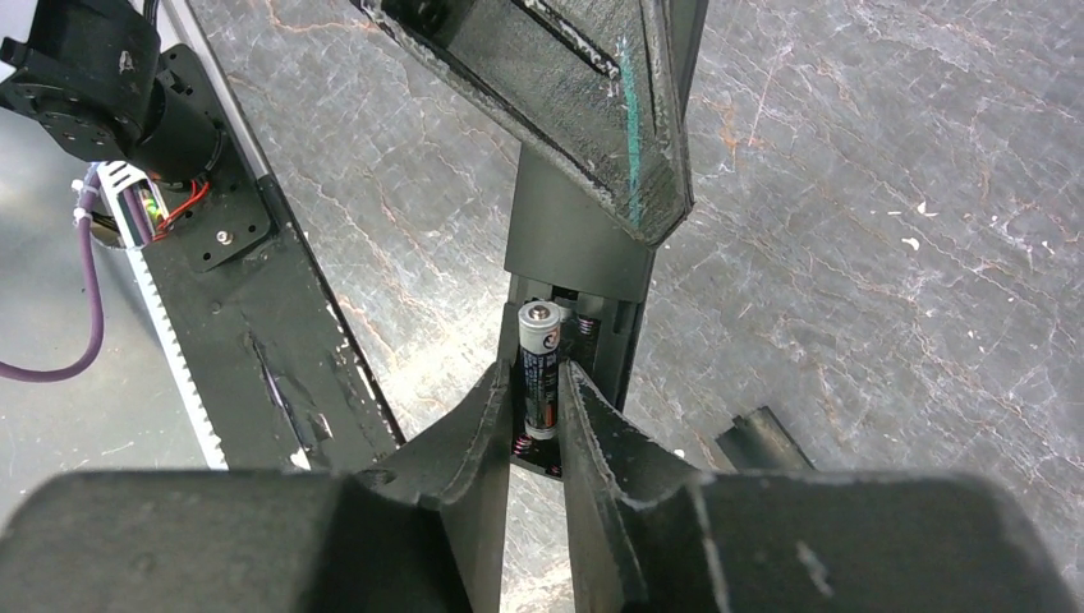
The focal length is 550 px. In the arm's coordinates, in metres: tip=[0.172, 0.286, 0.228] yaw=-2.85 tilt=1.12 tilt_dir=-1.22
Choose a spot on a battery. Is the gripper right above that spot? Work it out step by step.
Battery: at (540, 313)
Spot straight below the gripper: (534, 371)
Offset right in the picture ≈ 0.004 m
Offset up in the picture ≈ 0.012 m
Picture right, in the arm's axes = (cos(yaw), sin(yaw)) = (cos(-2.85), sin(-2.85)) = (-0.958, -0.287)
Picture up, in the arm's axes = (-sin(yaw), cos(yaw)) = (0.287, -0.958)
Move = offset right × picture right + offset up × picture up = 0.004 × (-0.958, -0.287) + 0.012 × (0.287, -0.958) = (0.000, -0.013) m
New position = tip + move = (0.172, 0.286) + (0.000, -0.013) = (0.172, 0.273) m
Distance to move = √(0.000² + (-0.013)²) = 0.013 m
Lined up (within 0.02 m)? 0.013 < 0.02, so yes
